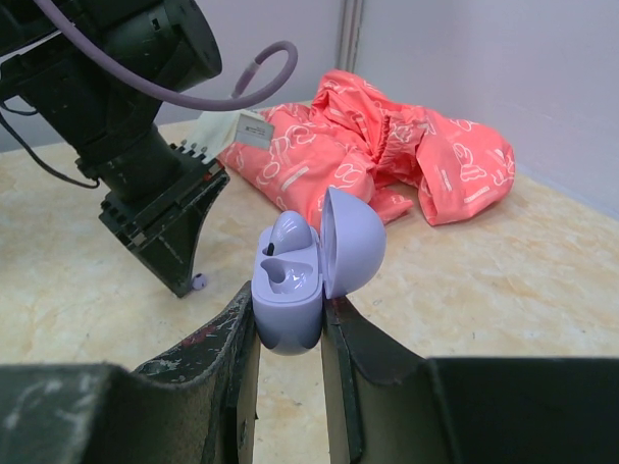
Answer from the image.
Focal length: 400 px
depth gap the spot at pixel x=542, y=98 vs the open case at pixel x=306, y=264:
0.472 m
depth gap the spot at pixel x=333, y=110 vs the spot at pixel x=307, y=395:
0.248 m
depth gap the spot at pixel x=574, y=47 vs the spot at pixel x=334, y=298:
0.415 m
